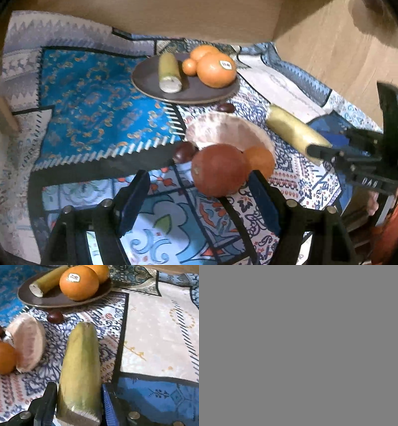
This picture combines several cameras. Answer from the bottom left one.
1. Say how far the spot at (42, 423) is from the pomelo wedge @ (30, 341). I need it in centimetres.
Around 12.3 cm
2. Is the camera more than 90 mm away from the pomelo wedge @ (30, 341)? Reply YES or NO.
YES
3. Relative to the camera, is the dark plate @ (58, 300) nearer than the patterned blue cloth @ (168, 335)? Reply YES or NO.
NO
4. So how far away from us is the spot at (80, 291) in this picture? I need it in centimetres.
Around 22.4 cm
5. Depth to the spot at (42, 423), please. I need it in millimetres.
Around 66 mm
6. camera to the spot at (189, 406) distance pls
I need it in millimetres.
Around 123 mm
